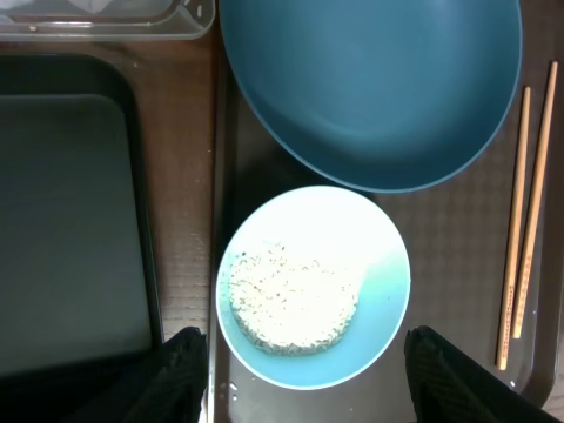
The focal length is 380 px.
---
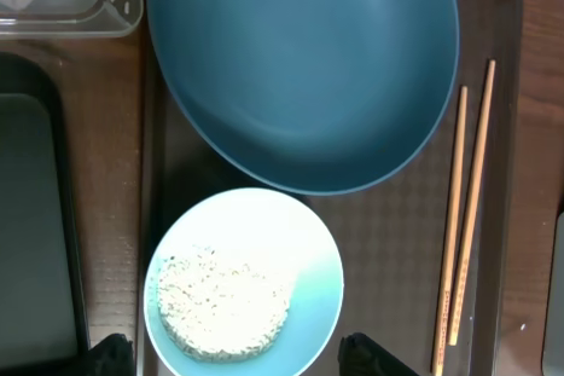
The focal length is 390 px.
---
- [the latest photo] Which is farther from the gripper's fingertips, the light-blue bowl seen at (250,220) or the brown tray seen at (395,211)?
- the brown tray
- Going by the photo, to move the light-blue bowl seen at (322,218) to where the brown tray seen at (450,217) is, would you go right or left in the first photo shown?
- right
